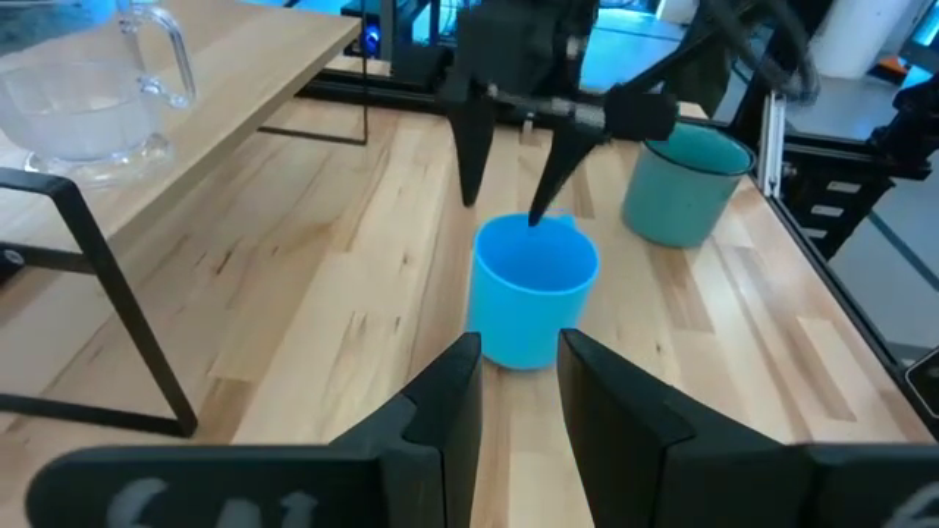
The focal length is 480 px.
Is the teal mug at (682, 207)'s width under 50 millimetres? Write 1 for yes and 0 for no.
0
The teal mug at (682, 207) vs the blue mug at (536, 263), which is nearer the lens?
blue mug
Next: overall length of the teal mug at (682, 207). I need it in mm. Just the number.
135
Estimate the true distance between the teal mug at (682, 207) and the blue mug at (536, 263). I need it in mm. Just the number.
190
